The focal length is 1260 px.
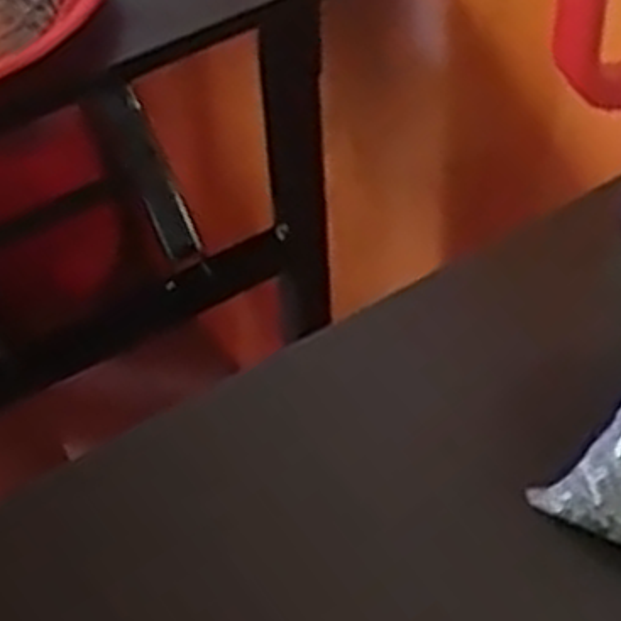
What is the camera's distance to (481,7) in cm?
75.5

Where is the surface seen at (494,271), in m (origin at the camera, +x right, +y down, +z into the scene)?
(0.085, -0.018, 0.591)

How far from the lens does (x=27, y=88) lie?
72.6cm

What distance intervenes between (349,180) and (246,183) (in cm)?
37.2

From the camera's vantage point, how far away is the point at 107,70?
2.473 ft

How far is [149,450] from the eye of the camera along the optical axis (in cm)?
52.8

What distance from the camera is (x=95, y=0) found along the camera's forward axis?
741 mm

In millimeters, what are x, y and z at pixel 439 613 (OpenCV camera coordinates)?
(56, 133, 566)

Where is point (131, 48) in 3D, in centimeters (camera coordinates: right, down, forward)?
(-11.1, -16.2, 77.2)

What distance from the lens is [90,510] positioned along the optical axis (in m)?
0.517

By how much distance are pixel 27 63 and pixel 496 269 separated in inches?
12.29

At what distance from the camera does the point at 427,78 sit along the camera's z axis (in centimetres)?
98.7

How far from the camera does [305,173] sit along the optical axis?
92.2 centimetres

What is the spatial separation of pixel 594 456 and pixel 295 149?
0.457 m

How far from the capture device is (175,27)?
769 millimetres
